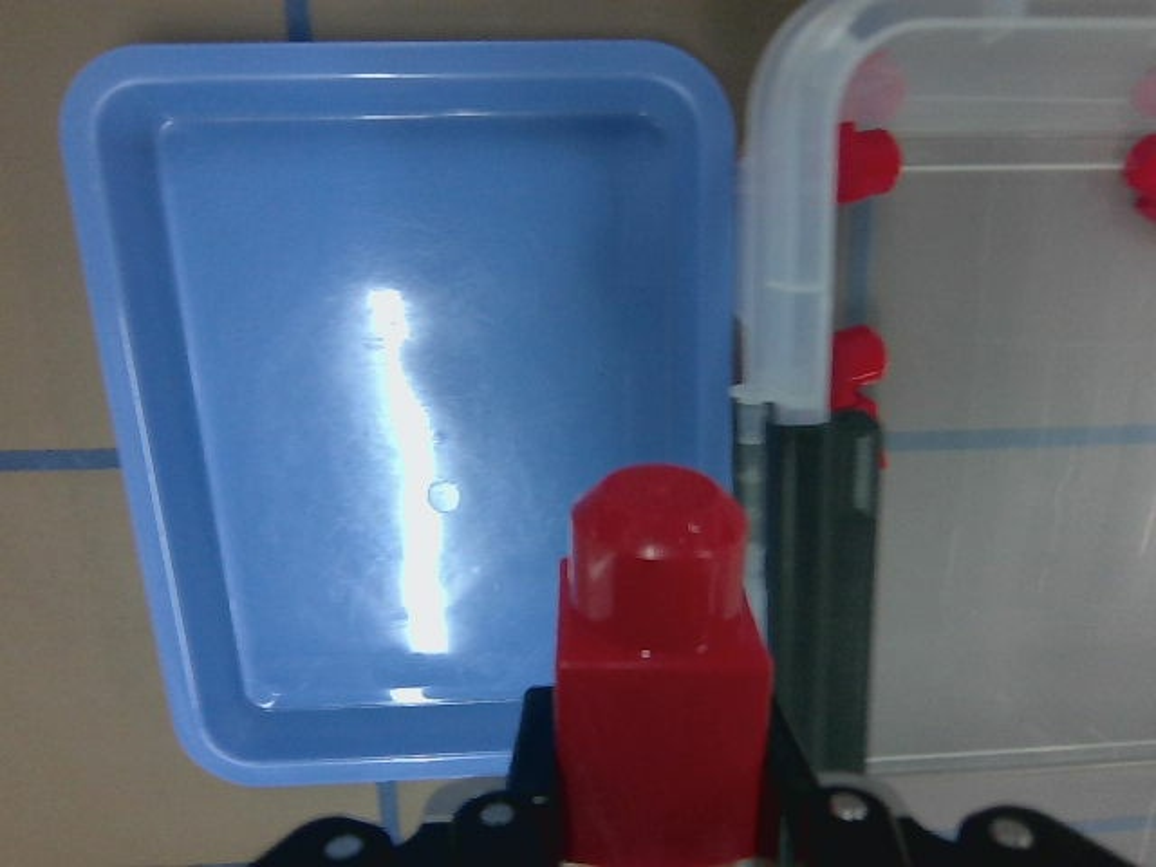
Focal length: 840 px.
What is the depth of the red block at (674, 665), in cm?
12.1
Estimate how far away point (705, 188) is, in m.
0.341
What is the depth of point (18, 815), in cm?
43.9
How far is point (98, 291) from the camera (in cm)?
34.1
